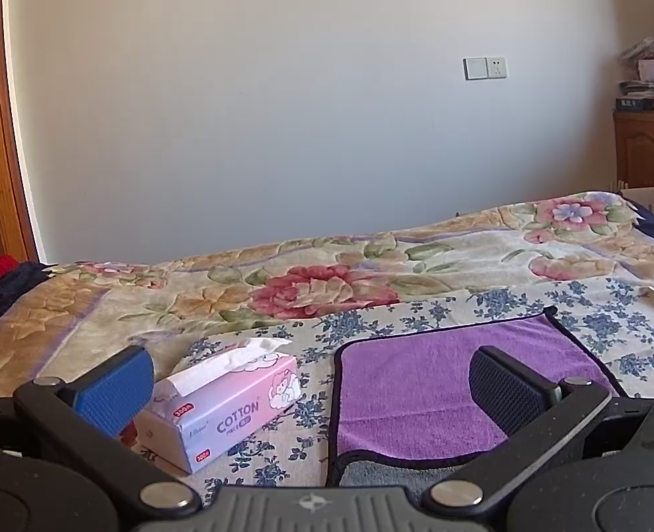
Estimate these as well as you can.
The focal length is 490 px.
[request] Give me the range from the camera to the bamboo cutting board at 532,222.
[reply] Not in the image.
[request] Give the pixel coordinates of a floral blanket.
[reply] 310,281
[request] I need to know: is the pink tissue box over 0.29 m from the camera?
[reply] Yep.
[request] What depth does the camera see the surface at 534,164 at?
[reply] 1.82 m.
